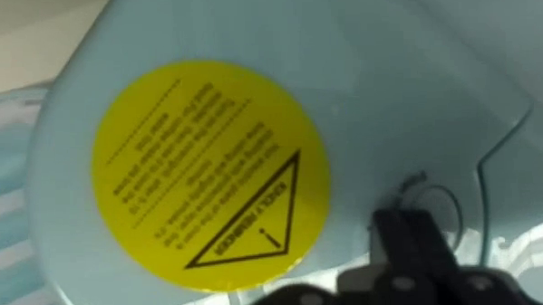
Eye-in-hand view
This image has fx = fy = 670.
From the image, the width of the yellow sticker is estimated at 64 mm.
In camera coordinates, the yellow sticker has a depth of 175 mm.
